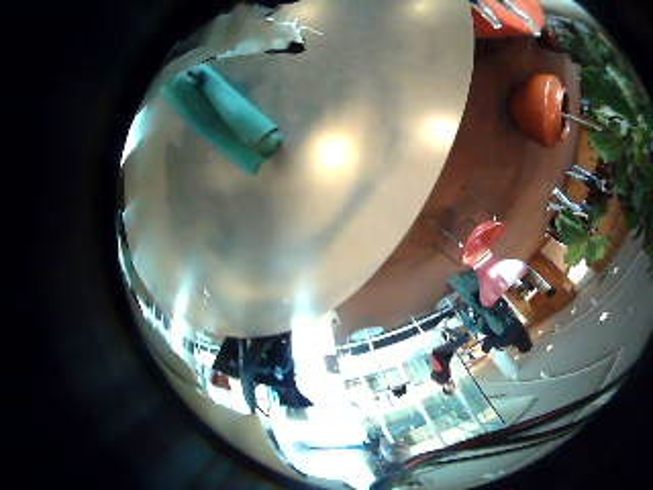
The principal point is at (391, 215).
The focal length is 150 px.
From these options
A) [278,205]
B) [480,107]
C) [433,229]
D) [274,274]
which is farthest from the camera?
[433,229]

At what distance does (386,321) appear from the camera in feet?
7.507

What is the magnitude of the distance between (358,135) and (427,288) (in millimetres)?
2342

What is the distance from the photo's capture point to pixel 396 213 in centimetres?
15.9

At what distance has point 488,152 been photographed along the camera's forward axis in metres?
1.166

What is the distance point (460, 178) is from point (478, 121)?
49.2 centimetres

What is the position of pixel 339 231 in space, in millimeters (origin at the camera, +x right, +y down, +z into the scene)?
(-50, 15, 142)

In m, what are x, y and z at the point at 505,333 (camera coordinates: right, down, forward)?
(1.382, 1.444, 1.279)

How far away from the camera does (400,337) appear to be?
2564 millimetres

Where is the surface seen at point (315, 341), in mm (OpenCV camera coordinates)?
(-152, 249, 227)

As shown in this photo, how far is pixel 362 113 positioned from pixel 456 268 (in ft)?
7.733

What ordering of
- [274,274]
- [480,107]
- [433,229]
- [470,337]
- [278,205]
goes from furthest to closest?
[470,337] → [433,229] → [480,107] → [274,274] → [278,205]

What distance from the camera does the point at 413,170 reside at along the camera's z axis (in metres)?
0.138

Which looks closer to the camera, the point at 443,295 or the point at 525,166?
the point at 525,166

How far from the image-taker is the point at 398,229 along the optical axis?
0.568ft

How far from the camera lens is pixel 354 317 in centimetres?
185.3

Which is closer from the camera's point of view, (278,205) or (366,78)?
(366,78)

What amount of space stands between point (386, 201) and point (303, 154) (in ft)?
0.270

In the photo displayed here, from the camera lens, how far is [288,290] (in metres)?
0.156

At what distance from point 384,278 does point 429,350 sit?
2.144 metres

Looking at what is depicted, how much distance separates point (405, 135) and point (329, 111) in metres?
0.062

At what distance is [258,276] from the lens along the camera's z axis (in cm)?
13.0

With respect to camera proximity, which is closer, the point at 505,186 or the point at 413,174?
the point at 413,174
